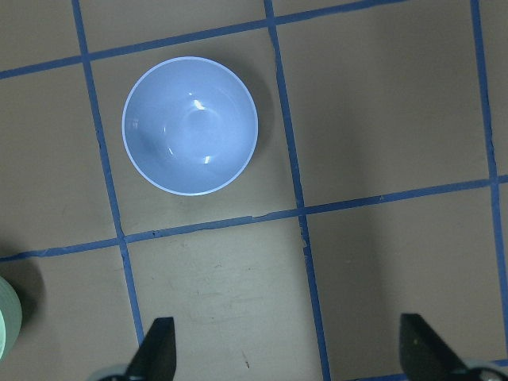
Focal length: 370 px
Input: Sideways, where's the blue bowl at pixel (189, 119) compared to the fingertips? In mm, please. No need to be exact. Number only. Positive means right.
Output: -98
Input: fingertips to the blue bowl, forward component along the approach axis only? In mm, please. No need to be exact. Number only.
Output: 311
